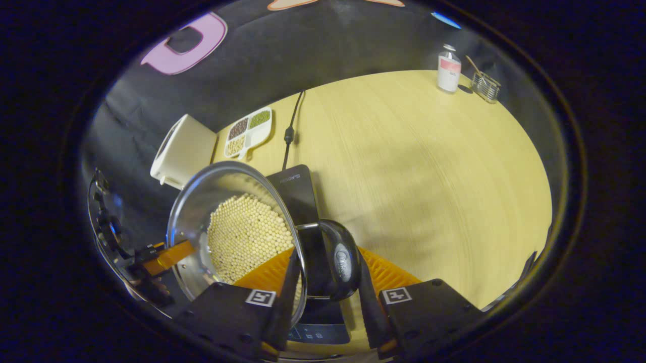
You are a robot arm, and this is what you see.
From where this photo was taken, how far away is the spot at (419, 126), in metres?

The spot at (419, 126) sits about 0.268 metres away.

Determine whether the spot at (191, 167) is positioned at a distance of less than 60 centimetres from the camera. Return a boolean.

True

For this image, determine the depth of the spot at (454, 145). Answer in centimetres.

It's 23.0 centimetres away.

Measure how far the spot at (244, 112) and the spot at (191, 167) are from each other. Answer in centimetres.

Roughly 25.6 centimetres in a straight line.

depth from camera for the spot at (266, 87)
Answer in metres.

0.361 metres, roughly.

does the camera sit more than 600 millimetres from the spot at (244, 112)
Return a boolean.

False

